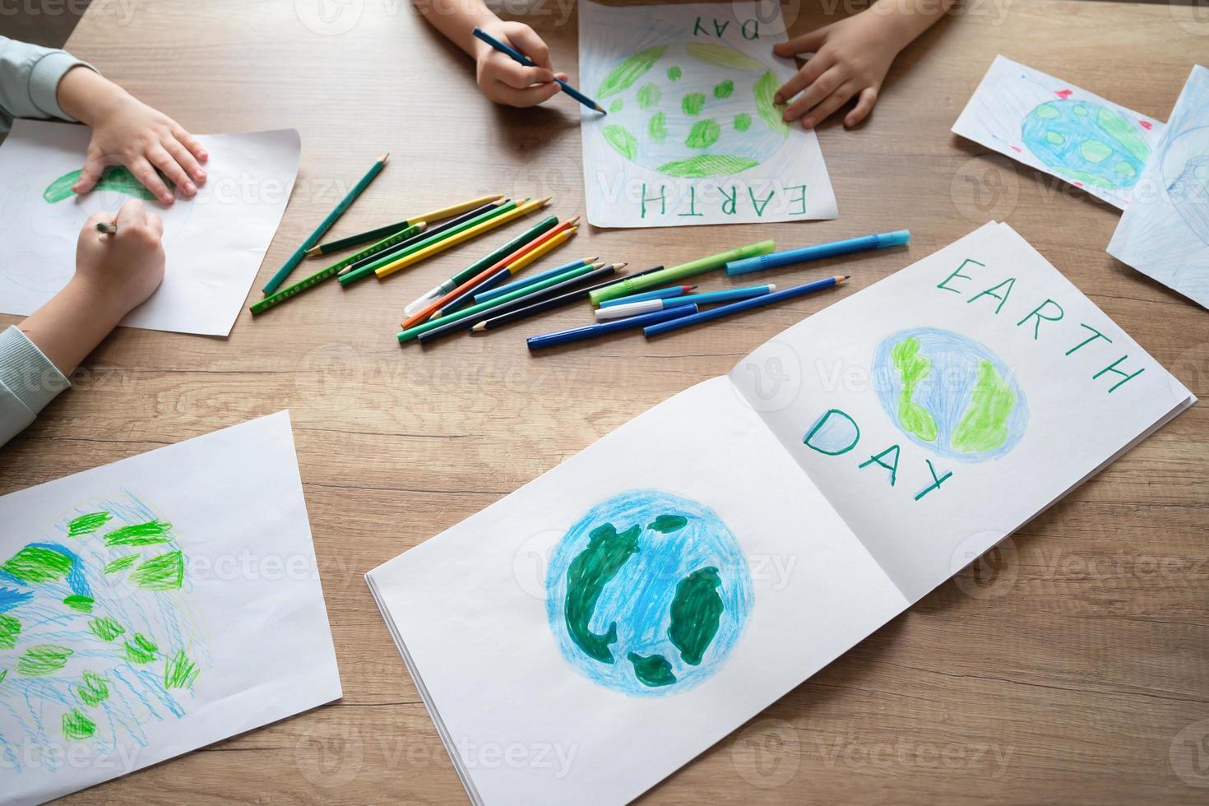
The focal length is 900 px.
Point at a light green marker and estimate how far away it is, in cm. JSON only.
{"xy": [677, 272], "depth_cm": 69.6}
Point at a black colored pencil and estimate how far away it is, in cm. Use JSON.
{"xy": [550, 303], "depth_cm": 68.3}
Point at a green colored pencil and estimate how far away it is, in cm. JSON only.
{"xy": [493, 303], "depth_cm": 68.2}
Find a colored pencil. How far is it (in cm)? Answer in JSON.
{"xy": [743, 306], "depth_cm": 68.2}
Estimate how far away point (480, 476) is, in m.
0.62
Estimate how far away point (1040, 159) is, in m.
0.77
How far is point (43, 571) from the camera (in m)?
0.58
